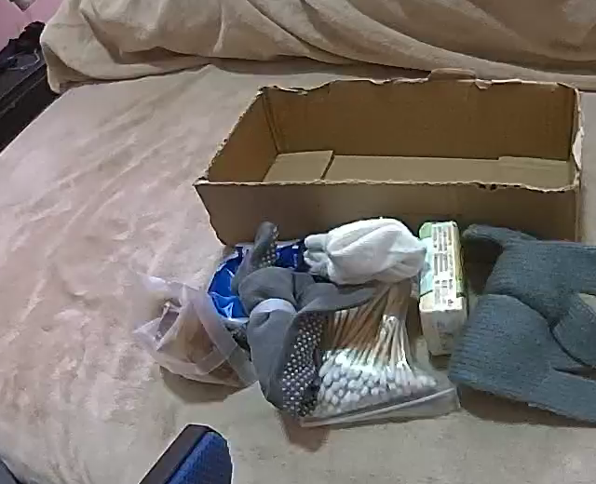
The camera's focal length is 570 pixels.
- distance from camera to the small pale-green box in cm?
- 29.5 centimeters
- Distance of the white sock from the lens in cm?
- 29.0 centimeters
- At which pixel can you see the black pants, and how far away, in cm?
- no black pants visible
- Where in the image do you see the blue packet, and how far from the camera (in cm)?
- x=225, y=292, 38.0 centimeters
